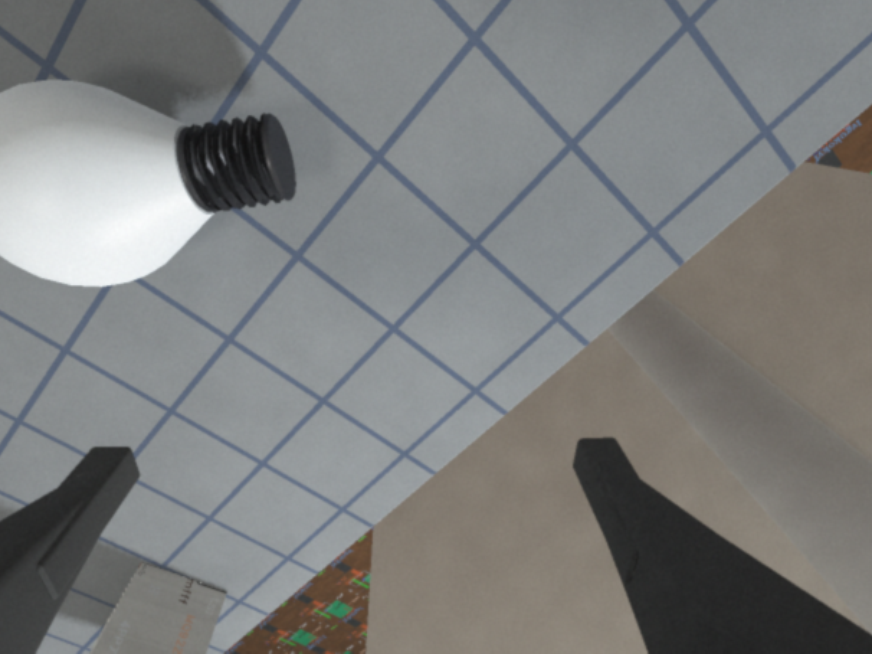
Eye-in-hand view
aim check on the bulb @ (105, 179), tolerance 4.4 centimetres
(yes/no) No
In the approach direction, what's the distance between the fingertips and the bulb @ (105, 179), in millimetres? That'd be 50 millimetres.
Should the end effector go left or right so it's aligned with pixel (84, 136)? Left for pixel (84, 136).
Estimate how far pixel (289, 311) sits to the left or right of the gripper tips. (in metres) Estimate: 0.038 metres left.
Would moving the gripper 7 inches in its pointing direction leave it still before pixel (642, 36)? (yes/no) No
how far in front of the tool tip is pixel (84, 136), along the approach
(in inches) Around 2.1 inches forward.
